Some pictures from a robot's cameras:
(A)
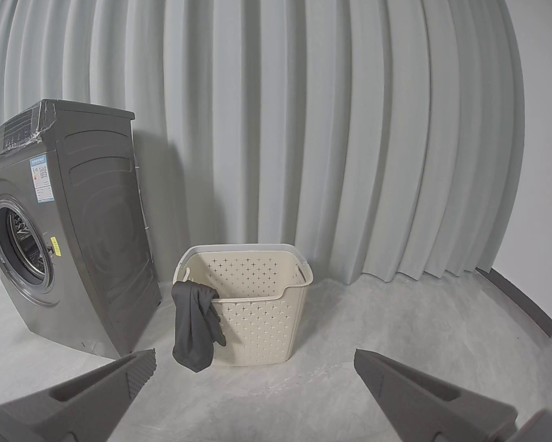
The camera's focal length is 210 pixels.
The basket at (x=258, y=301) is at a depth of 51 cm.
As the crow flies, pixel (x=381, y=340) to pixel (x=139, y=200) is 112 cm.
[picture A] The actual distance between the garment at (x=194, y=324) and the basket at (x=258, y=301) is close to 17 cm.
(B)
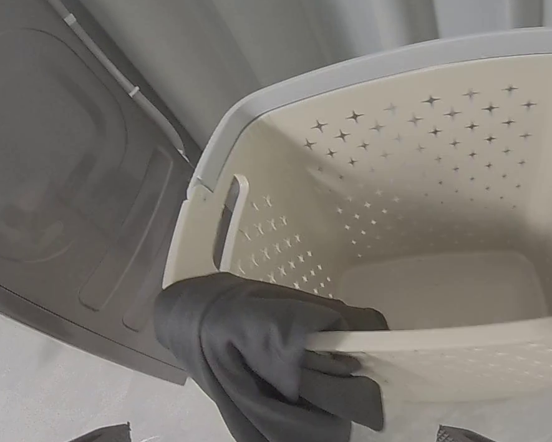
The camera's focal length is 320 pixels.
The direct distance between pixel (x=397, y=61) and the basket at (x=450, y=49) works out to 5 cm.
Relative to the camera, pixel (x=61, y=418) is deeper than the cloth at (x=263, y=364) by 49 cm.
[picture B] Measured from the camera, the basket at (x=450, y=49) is 26 cm away.
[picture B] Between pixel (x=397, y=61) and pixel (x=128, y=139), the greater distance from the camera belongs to pixel (x=128, y=139).
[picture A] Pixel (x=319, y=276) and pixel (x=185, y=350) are 81 cm apart.
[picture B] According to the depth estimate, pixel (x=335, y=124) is 35 cm from the camera.
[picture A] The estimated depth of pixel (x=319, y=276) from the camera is 110 cm.
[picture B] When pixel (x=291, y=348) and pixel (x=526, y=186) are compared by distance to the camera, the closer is pixel (x=291, y=348).
